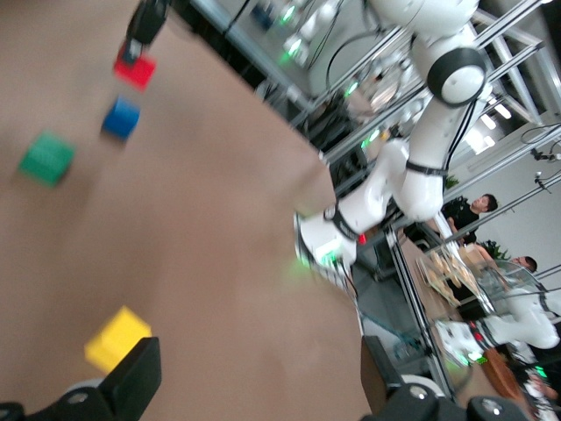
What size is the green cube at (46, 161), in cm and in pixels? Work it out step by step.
Real span ≈ 7.2 cm
Endpoints: (36, 178), (60, 138)
Span in the image = √((60 - 36)² + (178 - 138)²) = 47 px
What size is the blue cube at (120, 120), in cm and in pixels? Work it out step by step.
Real span ≈ 7.4 cm
Endpoints: (113, 134), (131, 103)
Span in the image = √((131 - 113)² + (134 - 103)²) = 36 px
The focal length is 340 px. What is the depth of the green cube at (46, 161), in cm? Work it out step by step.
Distance from the camera = focal length × real span / span in the image = 340 × 7.2 / 47 = 52.1 cm
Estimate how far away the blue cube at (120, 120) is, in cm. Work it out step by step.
Distance from the camera = focal length × real span / span in the image = 340 × 7.4 / 36 = 69.9 cm
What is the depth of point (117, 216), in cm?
58.8
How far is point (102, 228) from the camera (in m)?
0.55
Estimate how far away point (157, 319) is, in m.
0.53
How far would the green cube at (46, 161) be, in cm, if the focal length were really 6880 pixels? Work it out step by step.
Distance from the camera = focal length × real span / span in the image = 6880 × 7.2 / 47 = 1054.0 cm
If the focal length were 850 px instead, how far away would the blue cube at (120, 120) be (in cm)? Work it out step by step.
Distance from the camera = focal length × real span / span in the image = 850 × 7.4 / 36 = 174.7 cm
